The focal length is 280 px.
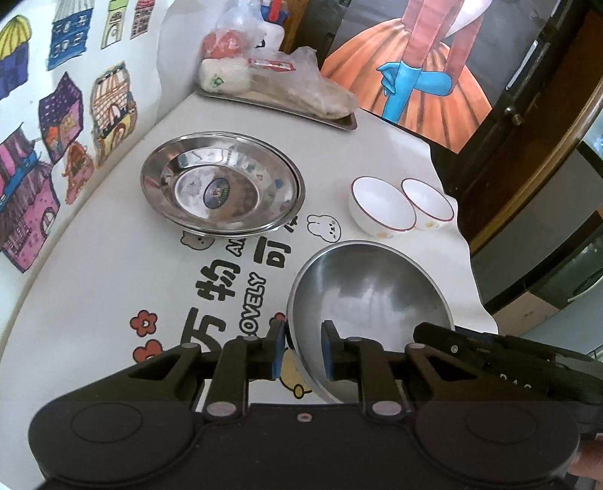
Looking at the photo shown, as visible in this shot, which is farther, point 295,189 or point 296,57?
point 296,57

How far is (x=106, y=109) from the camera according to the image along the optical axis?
0.662 ft

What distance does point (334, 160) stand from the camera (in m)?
0.401

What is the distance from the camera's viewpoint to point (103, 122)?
0.204 metres

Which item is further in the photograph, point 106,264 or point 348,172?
point 348,172

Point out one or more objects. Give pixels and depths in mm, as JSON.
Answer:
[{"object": "white table cover", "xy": [113, 271], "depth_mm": 198}]

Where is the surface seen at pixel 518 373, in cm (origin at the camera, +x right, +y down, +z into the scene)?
(11.1, 5.9, 10.6)

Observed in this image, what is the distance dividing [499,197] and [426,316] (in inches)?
37.17

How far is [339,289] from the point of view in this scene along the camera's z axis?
198mm

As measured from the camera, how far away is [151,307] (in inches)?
7.69

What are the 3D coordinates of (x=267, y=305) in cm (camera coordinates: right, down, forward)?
(-3.1, 3.7, 23.3)

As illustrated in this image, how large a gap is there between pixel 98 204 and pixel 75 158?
0.058 meters

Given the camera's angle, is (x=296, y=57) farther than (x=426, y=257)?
Yes

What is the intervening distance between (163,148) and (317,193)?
190 millimetres

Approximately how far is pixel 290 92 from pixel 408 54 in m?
0.541

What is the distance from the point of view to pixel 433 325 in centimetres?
17.4

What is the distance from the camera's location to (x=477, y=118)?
0.790m

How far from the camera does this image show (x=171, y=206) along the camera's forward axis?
0.741 feet
